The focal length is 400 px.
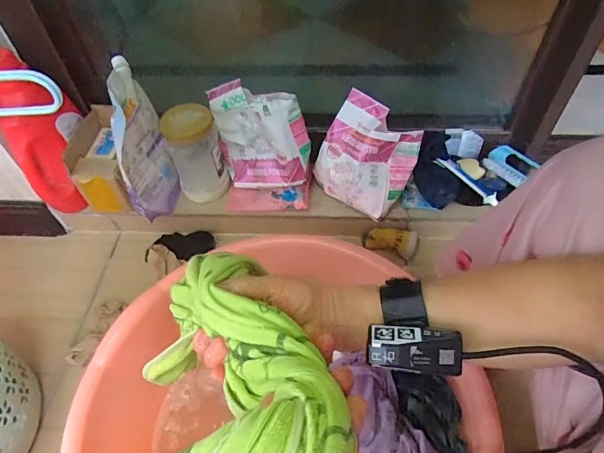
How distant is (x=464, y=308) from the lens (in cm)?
32.6

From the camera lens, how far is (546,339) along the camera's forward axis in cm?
30.4

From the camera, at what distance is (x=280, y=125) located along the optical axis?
27.92 inches

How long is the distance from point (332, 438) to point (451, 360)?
12.1 centimetres

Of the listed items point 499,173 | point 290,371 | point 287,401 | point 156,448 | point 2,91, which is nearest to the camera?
point 287,401

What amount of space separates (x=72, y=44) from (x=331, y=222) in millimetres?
587

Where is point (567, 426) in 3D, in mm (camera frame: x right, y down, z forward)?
(235, 177, 358)

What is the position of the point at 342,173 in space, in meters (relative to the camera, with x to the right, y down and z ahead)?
(0.076, -0.100, 0.754)

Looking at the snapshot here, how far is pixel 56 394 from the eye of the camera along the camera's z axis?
2.210ft

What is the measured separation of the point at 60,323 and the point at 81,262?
0.442 ft

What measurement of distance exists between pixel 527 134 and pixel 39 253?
3.415 feet

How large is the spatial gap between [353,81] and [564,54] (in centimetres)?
58.0

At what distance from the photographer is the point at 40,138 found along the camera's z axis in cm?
72.0

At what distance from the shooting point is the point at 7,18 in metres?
0.689

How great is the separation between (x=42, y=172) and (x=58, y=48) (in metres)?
0.227

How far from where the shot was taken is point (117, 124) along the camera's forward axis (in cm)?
64.4

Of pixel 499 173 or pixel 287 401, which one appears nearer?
pixel 287 401

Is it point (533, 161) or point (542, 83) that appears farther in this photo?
point (533, 161)

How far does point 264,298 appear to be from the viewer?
34.9 centimetres

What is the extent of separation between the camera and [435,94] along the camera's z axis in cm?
108.5

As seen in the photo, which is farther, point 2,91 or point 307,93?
point 307,93

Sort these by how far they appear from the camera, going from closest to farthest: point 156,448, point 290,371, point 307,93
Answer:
point 290,371
point 156,448
point 307,93

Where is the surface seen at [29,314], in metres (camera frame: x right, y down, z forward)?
(-0.522, 0.168, 0.776)
